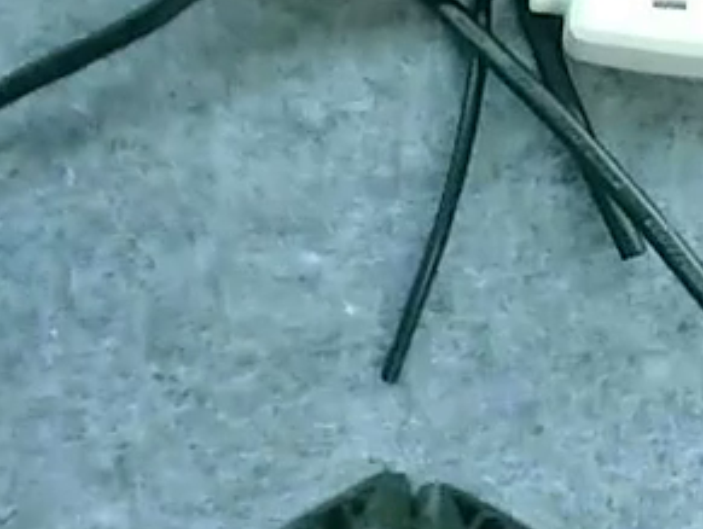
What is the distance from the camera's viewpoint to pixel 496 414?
224mm

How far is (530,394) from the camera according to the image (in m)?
0.22

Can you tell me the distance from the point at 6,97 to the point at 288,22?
0.06 m

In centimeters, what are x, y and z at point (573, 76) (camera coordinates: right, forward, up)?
(4.6, 22.6, 4.0)

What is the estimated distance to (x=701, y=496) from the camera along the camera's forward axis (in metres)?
0.22

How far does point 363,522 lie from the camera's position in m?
0.12

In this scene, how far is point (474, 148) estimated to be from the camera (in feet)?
0.74

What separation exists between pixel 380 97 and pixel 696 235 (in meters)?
0.07

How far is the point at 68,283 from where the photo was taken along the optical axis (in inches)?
9.23

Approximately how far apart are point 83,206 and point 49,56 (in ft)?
0.10

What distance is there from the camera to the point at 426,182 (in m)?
0.23

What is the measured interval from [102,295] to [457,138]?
3.15 inches

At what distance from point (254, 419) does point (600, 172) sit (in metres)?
0.09

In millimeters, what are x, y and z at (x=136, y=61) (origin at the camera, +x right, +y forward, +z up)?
(-44, 235, 42)

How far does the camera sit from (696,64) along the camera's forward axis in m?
0.21

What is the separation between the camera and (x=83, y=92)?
23.5cm

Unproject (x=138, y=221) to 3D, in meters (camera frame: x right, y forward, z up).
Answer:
(-0.043, 0.233, 0.009)

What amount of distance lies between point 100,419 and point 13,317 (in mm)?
27
